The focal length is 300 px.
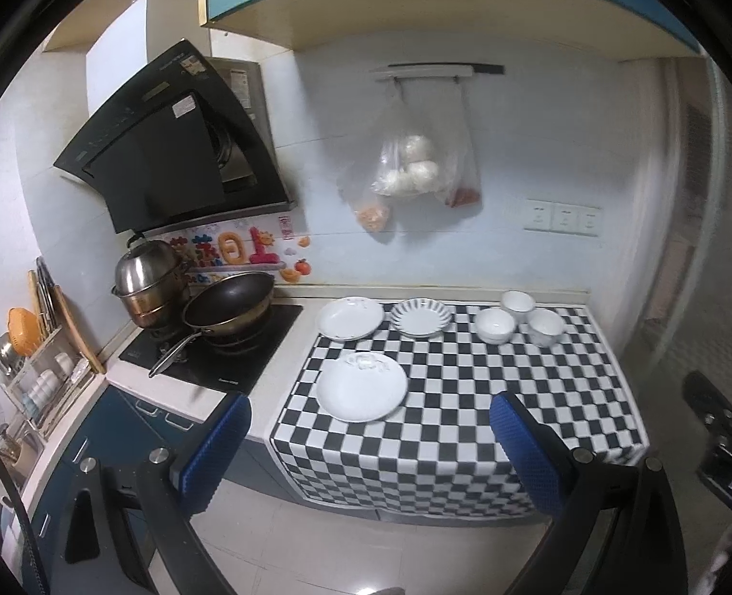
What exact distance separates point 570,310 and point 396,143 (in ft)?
2.261

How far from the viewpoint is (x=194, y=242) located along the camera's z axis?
1041mm

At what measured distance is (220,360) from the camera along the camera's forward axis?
2.659 ft

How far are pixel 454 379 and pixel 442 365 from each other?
54mm

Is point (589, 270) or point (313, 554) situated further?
point (313, 554)

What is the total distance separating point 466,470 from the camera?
1.554 feet

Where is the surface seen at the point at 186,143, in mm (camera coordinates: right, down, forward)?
(-415, -361, 521)

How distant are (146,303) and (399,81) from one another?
0.977 meters

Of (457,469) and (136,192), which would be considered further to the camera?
(136,192)

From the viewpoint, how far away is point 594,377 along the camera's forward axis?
1.915 ft

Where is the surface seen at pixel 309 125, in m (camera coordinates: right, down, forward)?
(-0.145, -0.447, 0.661)

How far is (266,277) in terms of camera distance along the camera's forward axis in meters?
0.887

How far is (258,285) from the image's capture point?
905mm

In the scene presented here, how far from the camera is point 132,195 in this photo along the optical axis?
66.9 centimetres

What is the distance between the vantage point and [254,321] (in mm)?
789

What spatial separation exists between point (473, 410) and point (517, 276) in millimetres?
399

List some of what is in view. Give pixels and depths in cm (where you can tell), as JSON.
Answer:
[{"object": "steel pot", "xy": [149, 281], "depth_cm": 77.3}, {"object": "black wok", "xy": [230, 307], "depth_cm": 91.6}, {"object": "dish rack", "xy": [36, 374]}, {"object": "large white plate", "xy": [362, 386], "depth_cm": 69.0}, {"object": "checkered cloth", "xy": [487, 403]}, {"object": "striped plate", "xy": [421, 317], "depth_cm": 86.7}]
